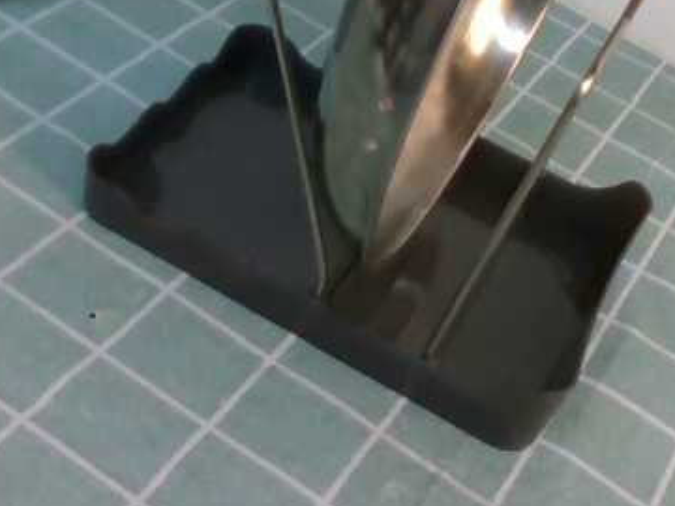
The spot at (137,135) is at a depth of 18.7 in.
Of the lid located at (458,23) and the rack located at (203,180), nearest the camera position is the lid.
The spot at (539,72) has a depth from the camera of 23.8 in.
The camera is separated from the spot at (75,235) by 17.2 in.
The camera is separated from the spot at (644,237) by 20.9 in.
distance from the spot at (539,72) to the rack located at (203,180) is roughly 8.6 in
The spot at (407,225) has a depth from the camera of 17.3 in.
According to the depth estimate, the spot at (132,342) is 16.0 in from the camera.
